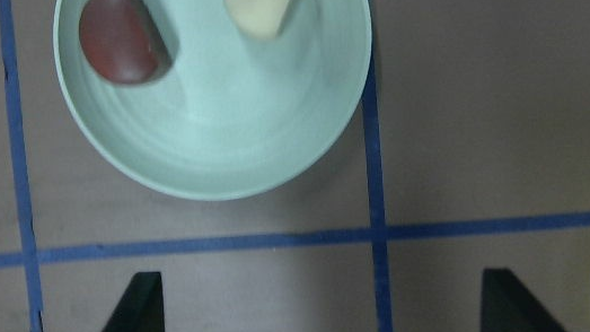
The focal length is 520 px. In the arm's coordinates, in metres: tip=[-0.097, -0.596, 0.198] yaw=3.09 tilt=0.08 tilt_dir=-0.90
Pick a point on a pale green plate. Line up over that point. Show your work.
Pale green plate: at (244, 112)
Going straight down, the gripper lands at: (312, 167)
Error right in the image ≈ -0.045 m
Error up in the image ≈ 0.037 m
Image right, in the arm's axes = (cos(yaw), sin(yaw)) = (cos(3.09), sin(3.09)) = (-0.999, 0.052)
Image up, in the arm's axes = (-sin(yaw), cos(yaw)) = (-0.052, -0.999)
Move = error right × image right + error up × image up = -0.045 × (-0.999, 0.052) + 0.037 × (-0.052, -0.999) = (0.043, -0.039) m
Goal = tip + move = (-0.097, -0.596) + (0.043, -0.039) = (-0.054, -0.635) m
Distance to move = √(0.043² + (-0.039)²) = 0.058 m
Lined up to begin with (within 0.02 m)? 0.058 ≥ 0.02, so no
